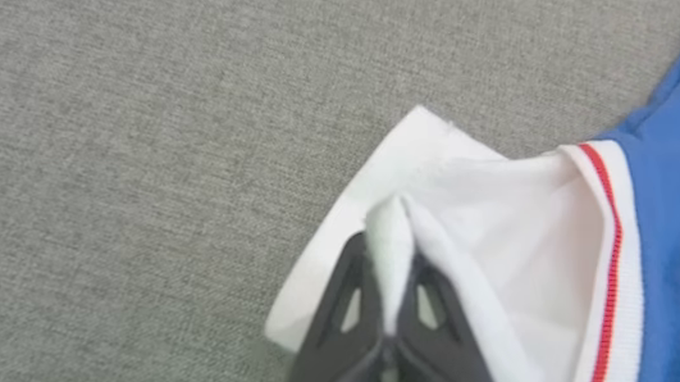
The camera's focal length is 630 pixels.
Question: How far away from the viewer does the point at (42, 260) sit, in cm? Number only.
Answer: 15.0

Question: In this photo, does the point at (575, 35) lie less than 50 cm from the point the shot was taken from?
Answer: Yes

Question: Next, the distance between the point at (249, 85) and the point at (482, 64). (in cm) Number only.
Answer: 7.4

